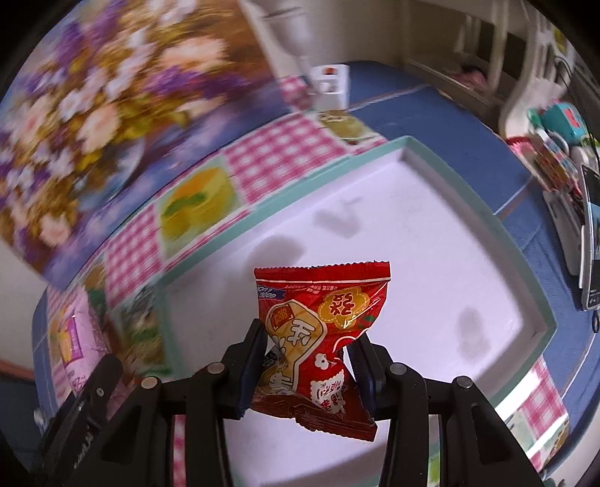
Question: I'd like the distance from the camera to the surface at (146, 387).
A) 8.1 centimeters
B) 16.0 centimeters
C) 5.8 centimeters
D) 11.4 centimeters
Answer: C

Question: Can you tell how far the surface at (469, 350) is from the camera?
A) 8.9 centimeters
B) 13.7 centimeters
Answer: B

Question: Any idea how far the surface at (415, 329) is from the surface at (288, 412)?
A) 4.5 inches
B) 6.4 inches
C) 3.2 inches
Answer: A

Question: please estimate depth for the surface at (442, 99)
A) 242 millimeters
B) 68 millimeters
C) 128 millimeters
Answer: A

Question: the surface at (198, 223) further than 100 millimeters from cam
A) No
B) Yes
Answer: B

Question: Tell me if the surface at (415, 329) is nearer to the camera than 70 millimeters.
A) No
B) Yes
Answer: A

